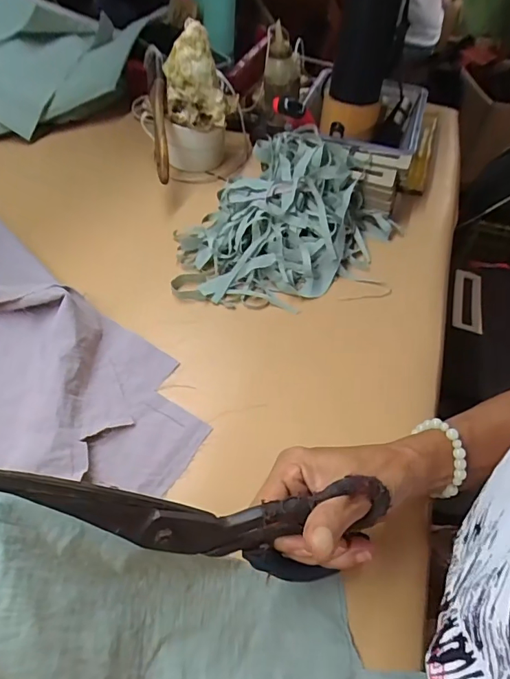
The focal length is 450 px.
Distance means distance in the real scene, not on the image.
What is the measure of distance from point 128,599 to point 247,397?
7.75 inches

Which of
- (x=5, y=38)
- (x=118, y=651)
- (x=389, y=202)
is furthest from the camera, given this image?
(x=5, y=38)

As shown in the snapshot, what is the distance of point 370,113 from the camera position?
654 millimetres

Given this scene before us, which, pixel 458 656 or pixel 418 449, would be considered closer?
pixel 458 656

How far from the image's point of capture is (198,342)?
17.05 inches

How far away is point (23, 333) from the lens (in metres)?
0.41

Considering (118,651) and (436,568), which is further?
(436,568)

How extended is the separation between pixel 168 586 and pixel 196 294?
28.8 cm

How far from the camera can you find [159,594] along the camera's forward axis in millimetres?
229

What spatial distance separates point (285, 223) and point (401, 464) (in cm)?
30.0

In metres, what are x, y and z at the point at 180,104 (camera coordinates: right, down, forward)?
(-0.090, -0.286, 0.563)

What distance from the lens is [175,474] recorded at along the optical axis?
34.0cm

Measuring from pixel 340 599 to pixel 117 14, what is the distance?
91.34 inches

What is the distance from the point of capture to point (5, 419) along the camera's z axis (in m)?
0.36

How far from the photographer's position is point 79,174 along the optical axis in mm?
653

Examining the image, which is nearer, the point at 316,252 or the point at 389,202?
the point at 316,252

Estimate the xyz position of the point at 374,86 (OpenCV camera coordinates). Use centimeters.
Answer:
(23.2, -48.8, 88.5)

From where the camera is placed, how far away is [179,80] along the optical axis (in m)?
0.54

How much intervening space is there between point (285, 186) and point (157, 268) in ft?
0.55

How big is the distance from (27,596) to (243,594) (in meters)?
0.12

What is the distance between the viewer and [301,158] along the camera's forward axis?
0.53m

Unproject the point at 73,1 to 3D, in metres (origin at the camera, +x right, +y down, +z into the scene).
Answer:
(-0.783, -1.468, 2.042)

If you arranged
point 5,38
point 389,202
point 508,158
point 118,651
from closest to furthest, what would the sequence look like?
point 118,651 < point 389,202 < point 5,38 < point 508,158
